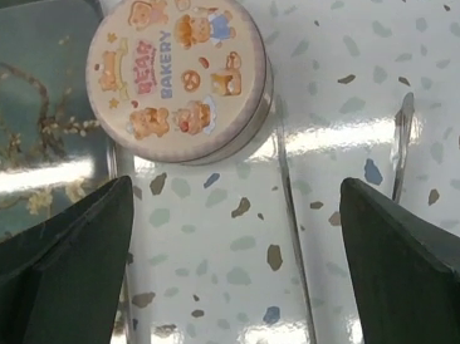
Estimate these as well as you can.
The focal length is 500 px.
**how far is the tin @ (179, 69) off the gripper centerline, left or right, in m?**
About 0.042 m left, I think.

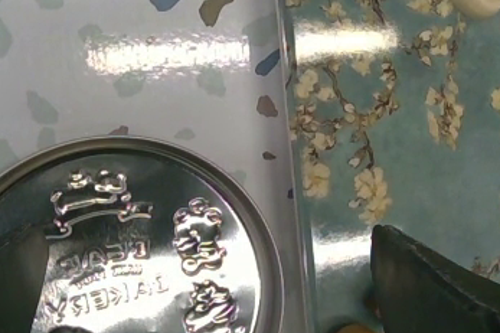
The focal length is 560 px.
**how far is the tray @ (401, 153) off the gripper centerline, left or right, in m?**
About 0.086 m right, I think.

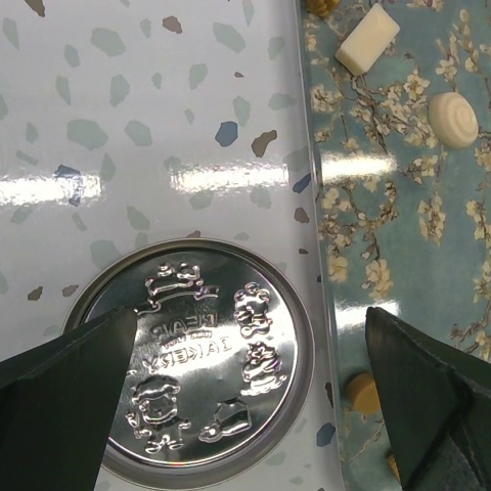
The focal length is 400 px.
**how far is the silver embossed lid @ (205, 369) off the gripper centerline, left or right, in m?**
About 0.029 m left, I think.

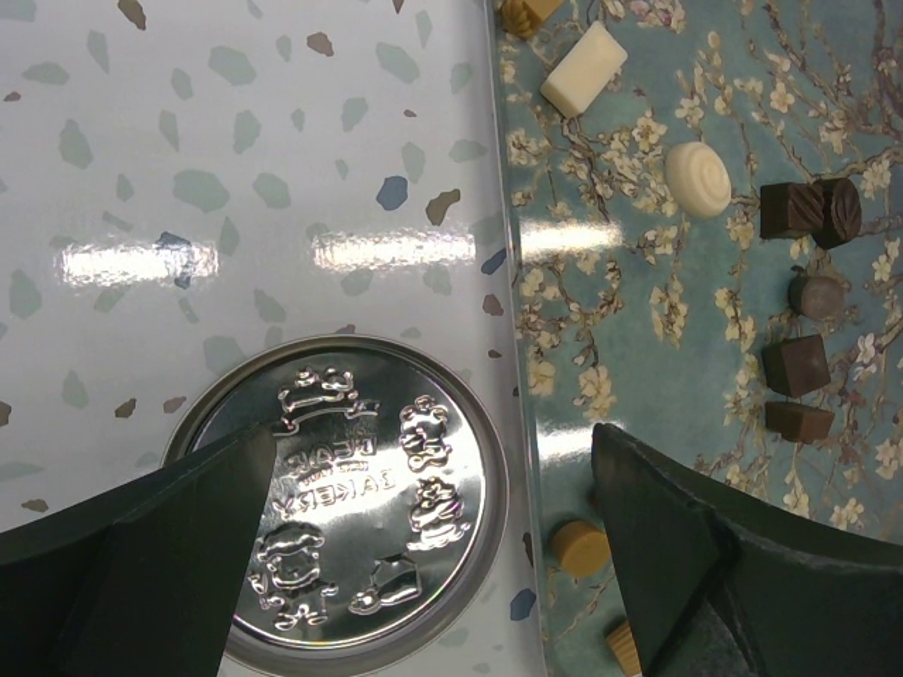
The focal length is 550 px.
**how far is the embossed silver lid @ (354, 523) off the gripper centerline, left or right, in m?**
About 0.036 m left, I think.

